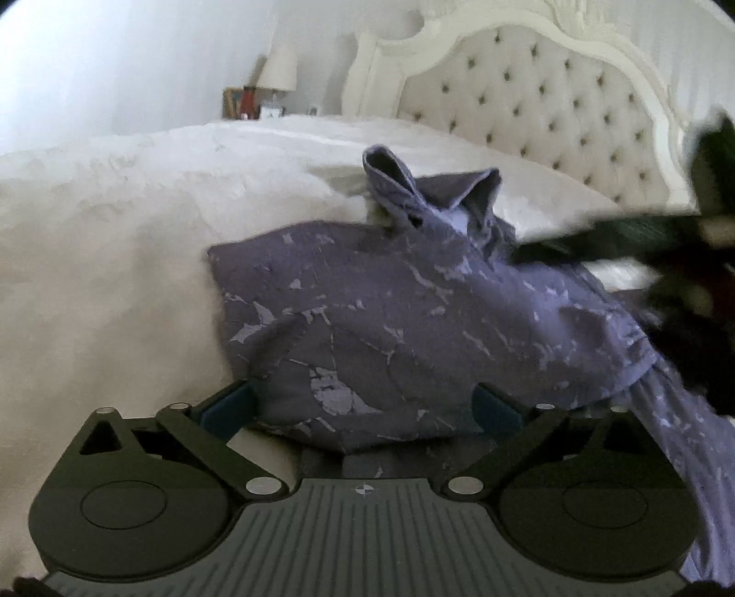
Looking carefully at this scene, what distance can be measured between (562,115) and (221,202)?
133.2 cm

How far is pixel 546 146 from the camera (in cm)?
110.3

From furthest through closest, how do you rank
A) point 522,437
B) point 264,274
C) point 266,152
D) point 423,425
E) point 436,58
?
point 436,58
point 266,152
point 264,274
point 423,425
point 522,437

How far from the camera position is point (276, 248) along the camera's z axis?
0.253 meters

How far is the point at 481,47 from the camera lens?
40.27 inches

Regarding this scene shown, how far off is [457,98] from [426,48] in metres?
0.268

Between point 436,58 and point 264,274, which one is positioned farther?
point 436,58

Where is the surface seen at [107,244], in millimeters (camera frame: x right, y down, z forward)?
(-202, -53, 219)

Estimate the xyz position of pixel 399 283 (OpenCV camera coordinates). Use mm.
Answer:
(28, -19, 251)

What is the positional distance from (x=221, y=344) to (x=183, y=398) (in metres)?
0.041

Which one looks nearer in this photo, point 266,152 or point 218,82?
point 266,152

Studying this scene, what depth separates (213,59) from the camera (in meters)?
1.096

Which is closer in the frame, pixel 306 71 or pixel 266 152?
pixel 266 152

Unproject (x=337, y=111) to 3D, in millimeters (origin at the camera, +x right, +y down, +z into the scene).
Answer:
(-105, -919, 1406)

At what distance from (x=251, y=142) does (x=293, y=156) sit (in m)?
0.101

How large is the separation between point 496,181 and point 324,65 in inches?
54.15

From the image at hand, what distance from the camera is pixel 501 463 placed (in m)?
0.068

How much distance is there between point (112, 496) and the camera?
0.158 ft

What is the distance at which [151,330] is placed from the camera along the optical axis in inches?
6.33

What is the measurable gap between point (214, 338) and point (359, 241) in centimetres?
17.1

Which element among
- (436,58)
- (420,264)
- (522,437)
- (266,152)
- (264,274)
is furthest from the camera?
(436,58)

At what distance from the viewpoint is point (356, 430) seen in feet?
0.453

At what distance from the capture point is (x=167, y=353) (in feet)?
0.498
